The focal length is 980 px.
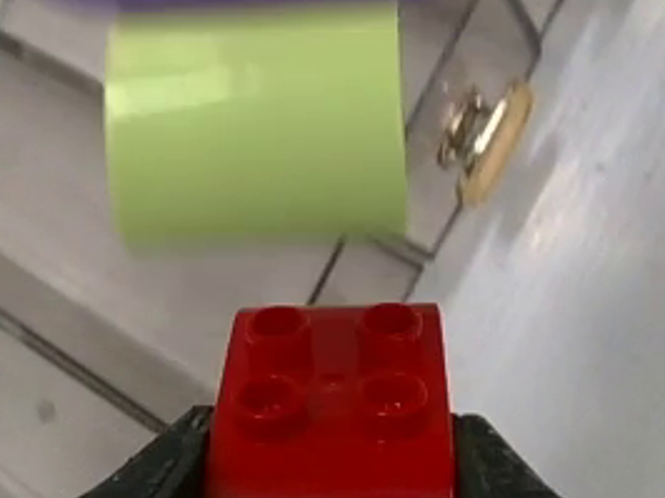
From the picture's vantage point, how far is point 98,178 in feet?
1.268

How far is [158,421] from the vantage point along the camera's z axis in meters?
0.358

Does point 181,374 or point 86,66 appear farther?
point 86,66

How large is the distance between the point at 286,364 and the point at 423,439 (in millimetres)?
25

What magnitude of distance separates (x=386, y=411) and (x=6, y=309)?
303 millimetres

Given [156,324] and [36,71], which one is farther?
[36,71]

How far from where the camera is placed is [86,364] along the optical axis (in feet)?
1.229

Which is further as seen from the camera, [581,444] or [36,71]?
[36,71]

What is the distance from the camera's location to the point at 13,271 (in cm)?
39.6

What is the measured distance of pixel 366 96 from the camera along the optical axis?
10.1cm

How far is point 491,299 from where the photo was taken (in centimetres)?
31.7

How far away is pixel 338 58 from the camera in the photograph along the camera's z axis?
0.333 feet

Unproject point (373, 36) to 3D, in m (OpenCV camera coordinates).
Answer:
(0.004, -0.022, 0.102)

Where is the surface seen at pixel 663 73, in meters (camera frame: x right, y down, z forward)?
(0.104, -0.055, 0.307)

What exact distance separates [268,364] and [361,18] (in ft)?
0.183

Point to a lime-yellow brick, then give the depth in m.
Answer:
(253,118), 0.102 m

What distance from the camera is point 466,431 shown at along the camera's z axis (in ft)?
0.427

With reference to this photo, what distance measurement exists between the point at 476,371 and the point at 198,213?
221 millimetres
